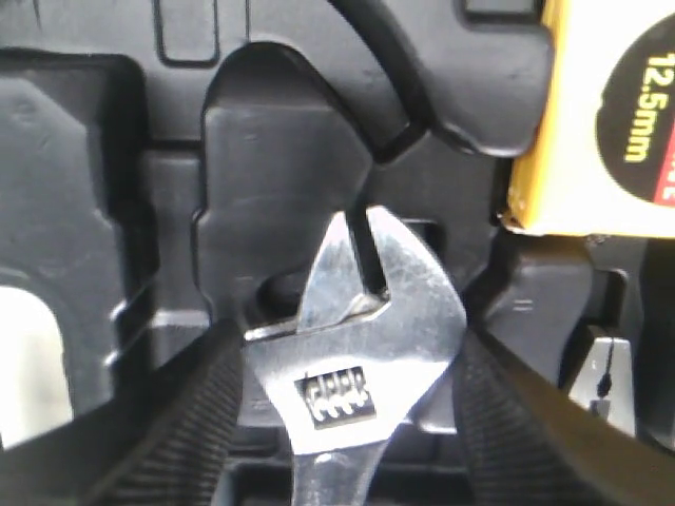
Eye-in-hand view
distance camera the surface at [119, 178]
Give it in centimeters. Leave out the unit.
12.3

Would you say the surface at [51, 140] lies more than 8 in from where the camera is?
no

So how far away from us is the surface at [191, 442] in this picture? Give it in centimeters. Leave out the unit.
8.6

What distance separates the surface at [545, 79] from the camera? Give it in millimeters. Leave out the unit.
110

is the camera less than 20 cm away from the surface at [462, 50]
yes

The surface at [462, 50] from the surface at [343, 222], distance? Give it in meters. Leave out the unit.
0.045

